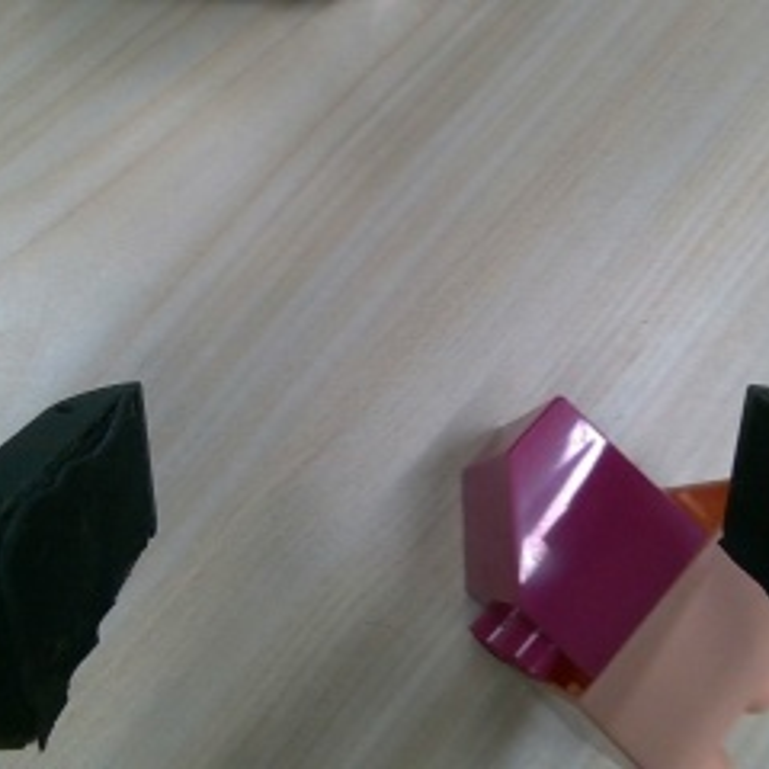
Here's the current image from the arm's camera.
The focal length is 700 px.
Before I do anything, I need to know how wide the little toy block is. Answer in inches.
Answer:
1.6
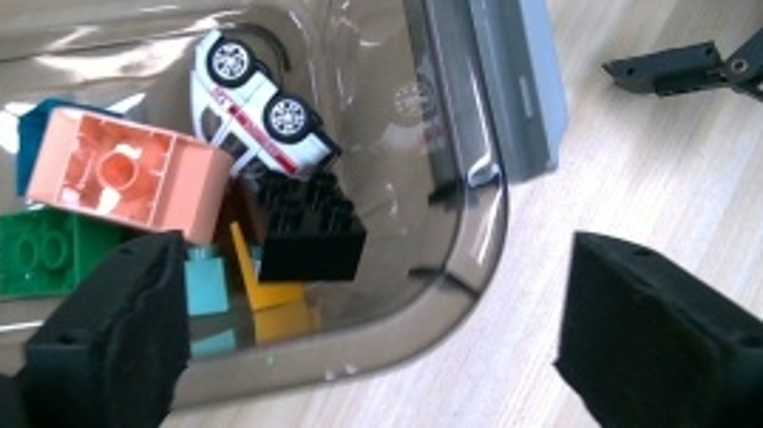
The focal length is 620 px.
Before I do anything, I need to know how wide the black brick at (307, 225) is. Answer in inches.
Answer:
1.2
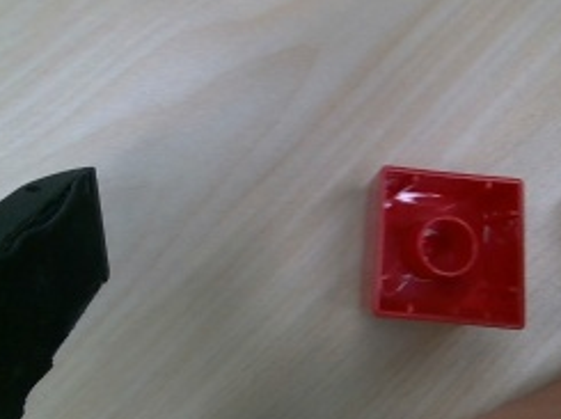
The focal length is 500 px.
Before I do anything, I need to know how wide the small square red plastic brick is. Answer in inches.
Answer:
1.3
